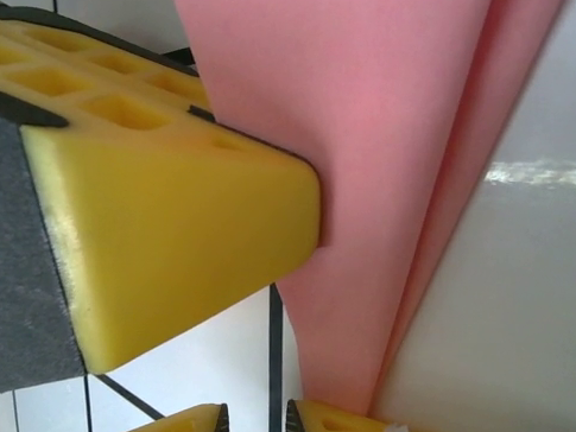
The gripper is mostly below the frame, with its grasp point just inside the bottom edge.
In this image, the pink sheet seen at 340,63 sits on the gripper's right.
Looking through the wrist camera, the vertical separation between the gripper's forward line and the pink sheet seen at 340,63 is 67 mm up.
